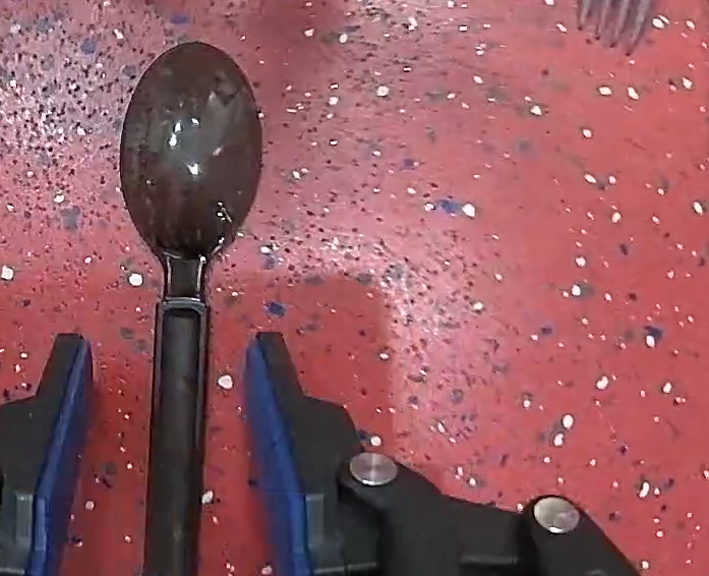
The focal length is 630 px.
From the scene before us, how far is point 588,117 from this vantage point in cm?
14.8

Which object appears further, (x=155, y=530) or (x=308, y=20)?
(x=308, y=20)

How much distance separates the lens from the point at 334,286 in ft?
0.45

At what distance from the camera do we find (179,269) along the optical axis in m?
0.13

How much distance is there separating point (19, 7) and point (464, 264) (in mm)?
128

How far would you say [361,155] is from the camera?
0.14 m

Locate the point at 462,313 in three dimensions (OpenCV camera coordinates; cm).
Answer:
(2.4, 0.6, 13.9)

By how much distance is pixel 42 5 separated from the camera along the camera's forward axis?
0.13m

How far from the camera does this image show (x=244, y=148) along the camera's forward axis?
0.421ft

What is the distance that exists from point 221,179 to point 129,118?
2.6 cm

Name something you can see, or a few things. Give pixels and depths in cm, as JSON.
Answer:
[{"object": "round red table", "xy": [537, 317], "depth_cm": 14.1}, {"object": "dark plastic spoon", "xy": [191, 152], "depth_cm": 12.0}]

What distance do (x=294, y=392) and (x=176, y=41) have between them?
90 mm

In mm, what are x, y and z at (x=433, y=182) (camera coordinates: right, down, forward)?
(18, -23, 141)

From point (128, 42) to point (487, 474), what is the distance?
13.2 cm

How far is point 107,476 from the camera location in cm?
12.5

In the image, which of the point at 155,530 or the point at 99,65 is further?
the point at 99,65

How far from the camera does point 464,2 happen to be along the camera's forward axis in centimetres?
14.7
